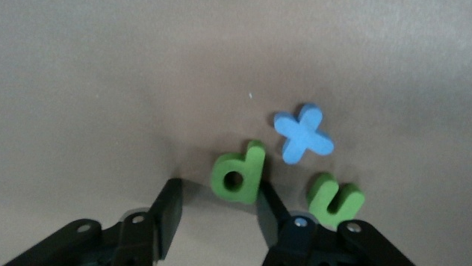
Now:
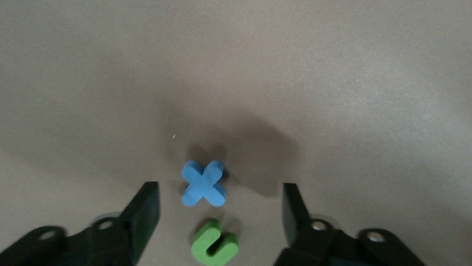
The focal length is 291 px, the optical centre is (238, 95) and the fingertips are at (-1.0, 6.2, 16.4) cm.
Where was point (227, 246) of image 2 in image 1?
[350, 197]
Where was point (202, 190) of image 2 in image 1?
[304, 140]
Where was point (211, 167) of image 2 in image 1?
[307, 110]
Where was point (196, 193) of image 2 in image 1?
[298, 146]
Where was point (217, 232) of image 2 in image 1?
[334, 185]
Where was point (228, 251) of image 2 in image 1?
[353, 202]
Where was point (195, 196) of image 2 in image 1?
[297, 150]
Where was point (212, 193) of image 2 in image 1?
[316, 141]
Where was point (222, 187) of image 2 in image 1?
[325, 131]
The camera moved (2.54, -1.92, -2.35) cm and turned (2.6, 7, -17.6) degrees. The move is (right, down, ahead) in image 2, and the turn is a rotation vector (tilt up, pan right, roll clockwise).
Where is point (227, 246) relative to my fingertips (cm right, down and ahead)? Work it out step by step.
In image 1: (350, 197)
Lens distortion: small
With the camera's turn undone = (350, 197) rotated by (-2.6, -7, 17.6) degrees = (276, 232)
Parallax in x = 276 - 227 = 49 px
Pixels from centre = 276 - 238 = 38 px
Depth = (focal length × move right - pixels from centre × move ahead) / parallax = (291 × 2.54 - 38 × (-2.35)) / 49 = (739.14 - (-89.3)) / 49 = 828.44 / 49 = 16.9 cm
Right of the camera = (x - centre x) × depth / focal length = (227 - 238) × 16.9 / 291 = -0.6 cm
Down from the camera = (y - centre y) × depth / focal length = (246 - 95) × 16.9 / 291 = 8.8 cm
From the fingertips = (right, down, depth) - fingertips = (-0.6, 8.8, 16.9) - (-1.0, 6.2, 16.4) = (0.4, 2.6, 0.5) cm
Between the fingers? no
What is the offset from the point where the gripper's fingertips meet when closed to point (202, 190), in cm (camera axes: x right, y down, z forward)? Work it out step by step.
In image 1: (304, 140)
Lens distortion: small
With the camera's turn undone = (304, 140) rotated by (-2.6, -7, 17.6) degrees = (250, 165)
Parallax in x = 250 - 202 = 48 px
Pixels from centre = 250 - 238 = 12 px
Depth = (focal length × move right - pixels from centre × move ahead) / parallax = (291 × 2.54 - 12 × (-2.35)) / 48 = (739.14 - (-28.2)) / 48 = 767.34 / 48 = 16.0 cm
Right of the camera = (x - centre x) × depth / focal length = (202 - 238) × 16.0 / 291 = -2.0 cm
Down from the camera = (y - centre y) × depth / focal length = (190 - 95) × 16.0 / 291 = 5.2 cm
From the fingertips = (right, down, depth) - fingertips = (-2.0, 5.2, 16.0) - (-1.0, 6.2, 16.4) = (-1.0, -1.0, -0.4) cm
Between the fingers? maybe
